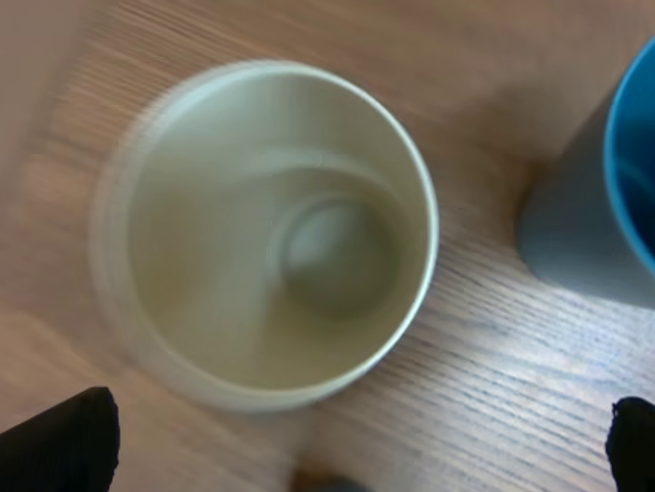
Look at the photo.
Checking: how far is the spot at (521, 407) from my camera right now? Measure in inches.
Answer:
10.9 in
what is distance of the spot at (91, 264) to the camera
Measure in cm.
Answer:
32.8 cm
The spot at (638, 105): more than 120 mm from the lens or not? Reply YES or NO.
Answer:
YES
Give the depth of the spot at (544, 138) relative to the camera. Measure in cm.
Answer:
28.7 cm
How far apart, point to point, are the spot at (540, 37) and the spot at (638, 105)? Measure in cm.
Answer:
13.2 cm
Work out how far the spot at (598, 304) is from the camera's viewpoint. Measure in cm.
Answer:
27.3 cm
